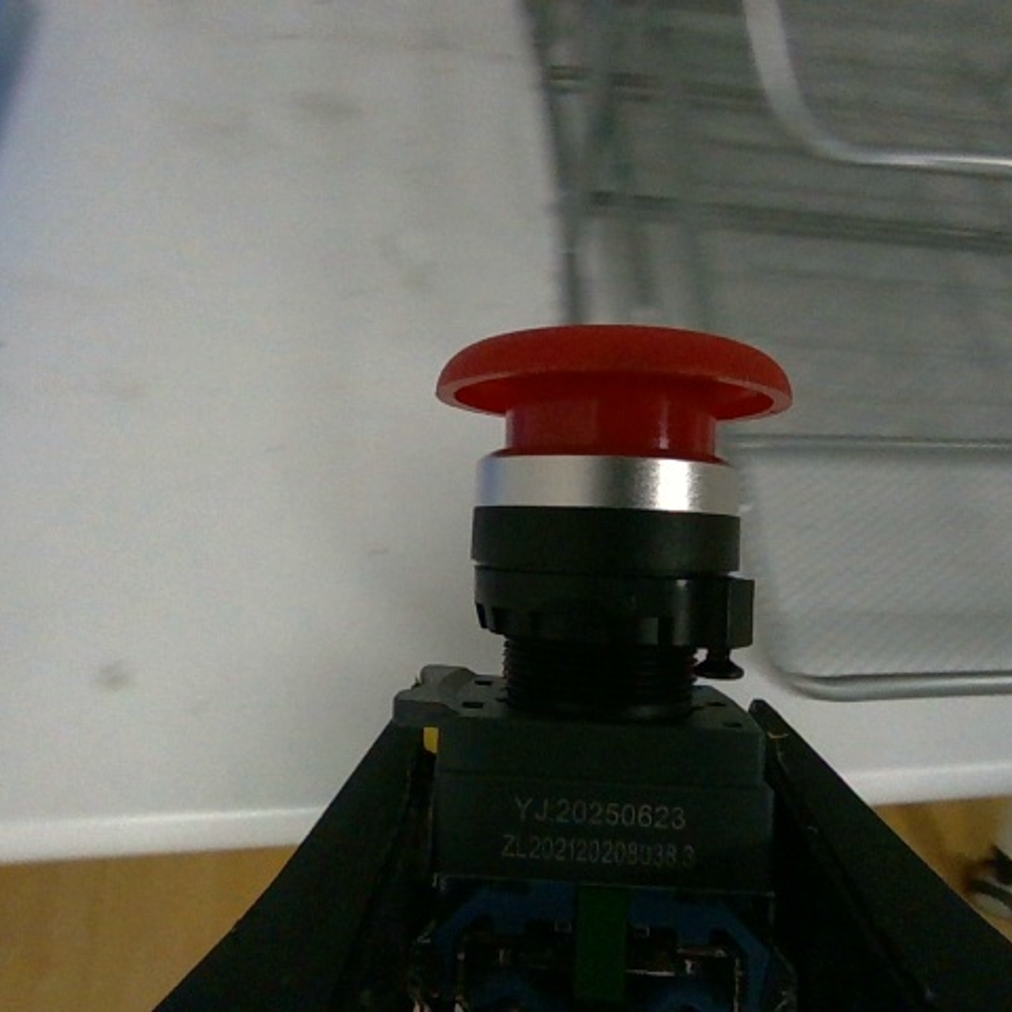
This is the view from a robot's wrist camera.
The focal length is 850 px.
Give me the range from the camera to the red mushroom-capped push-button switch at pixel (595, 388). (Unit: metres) About 0.082 metres.
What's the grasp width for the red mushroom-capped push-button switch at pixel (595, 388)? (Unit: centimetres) About 1.2 centimetres.
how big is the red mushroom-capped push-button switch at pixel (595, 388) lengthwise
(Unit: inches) About 1.4 inches.
